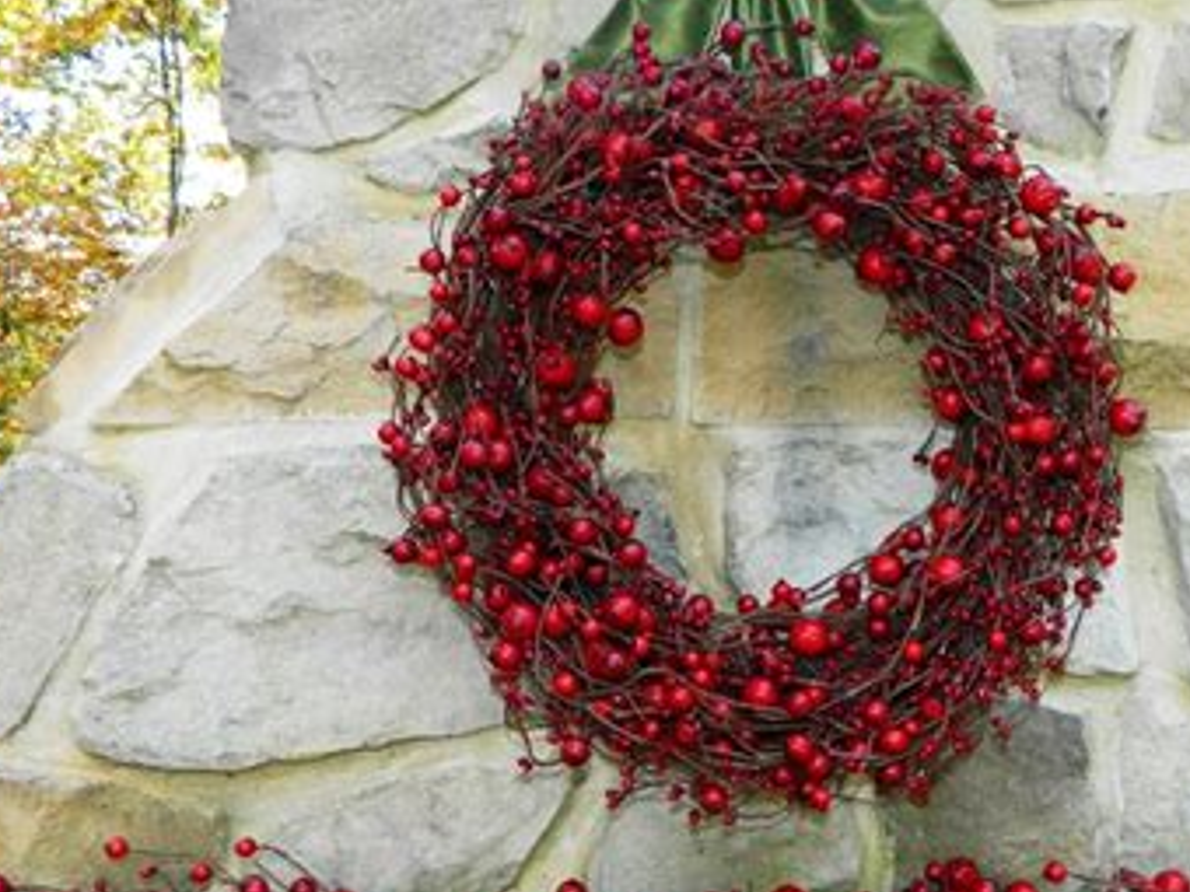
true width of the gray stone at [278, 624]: 0.24 m
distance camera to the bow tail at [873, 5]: 1.34 m
